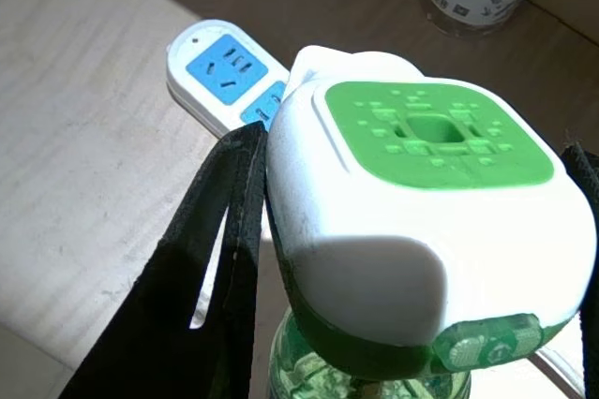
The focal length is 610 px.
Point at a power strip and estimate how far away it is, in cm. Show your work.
Position in the image: (229, 81)
Opposite edges: (193, 115), (256, 42)
Size in the image = sqrt((256 - 193)^2 + (115 - 42)^2) = 96 px
Physical size ≈ 5.7 cm
Depth = focal length * physical size / size in the image = 610 * 5.7 / 96 = 36.2 cm
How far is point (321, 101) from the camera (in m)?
0.104
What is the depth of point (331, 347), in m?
0.092
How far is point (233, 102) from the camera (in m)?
0.344
